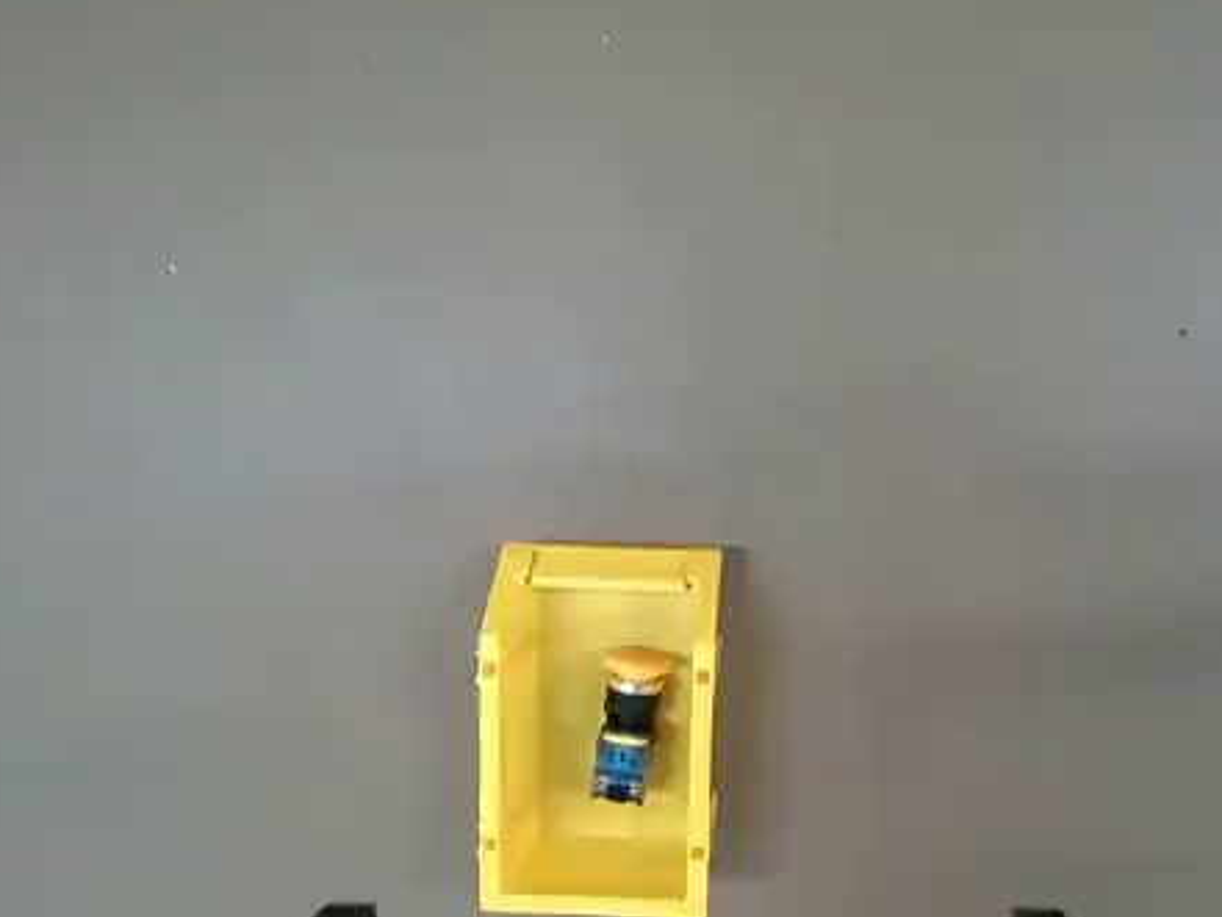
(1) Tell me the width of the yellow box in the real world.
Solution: 112 mm
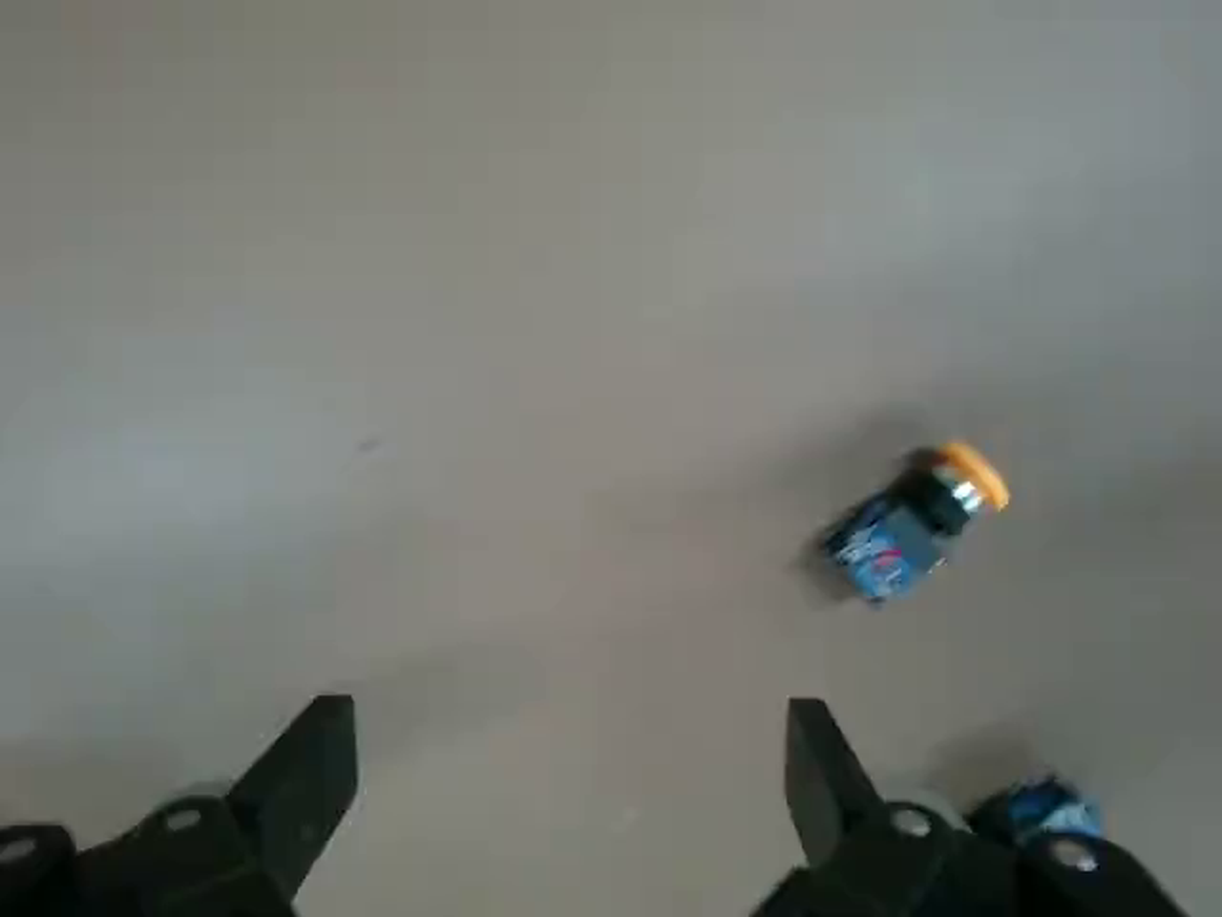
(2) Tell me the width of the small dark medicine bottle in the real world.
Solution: 40 mm
